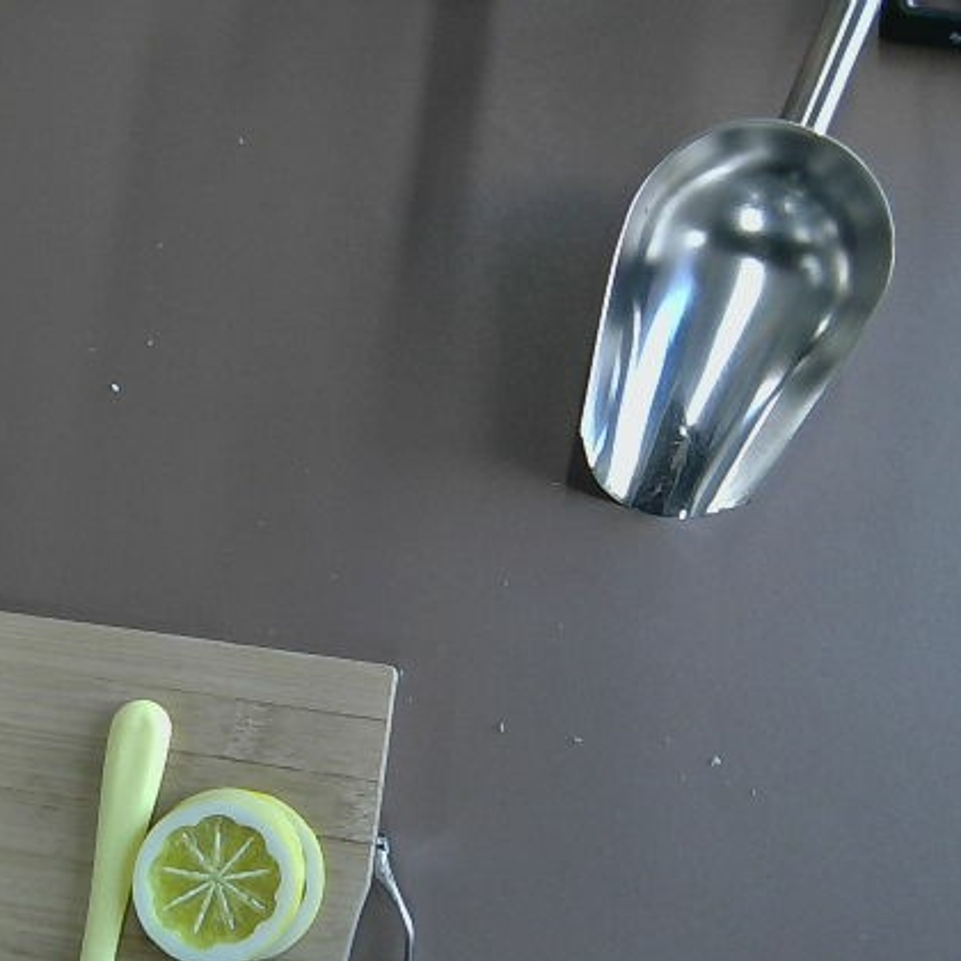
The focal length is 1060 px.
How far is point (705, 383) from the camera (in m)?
0.401
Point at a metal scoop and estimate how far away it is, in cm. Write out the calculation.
Position in the image: (724, 321)
Endpoints: (636, 192), (870, 317)
Size in the image = sqrt((870 - 636)^2 + (317 - 192)^2) = 265 px
Actual size: about 9.8 cm
Depth = focal length * actual size / size in the image = 1060 * 9.8 / 265 = 39.2 cm
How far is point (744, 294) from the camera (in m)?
0.406
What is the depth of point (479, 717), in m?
0.407
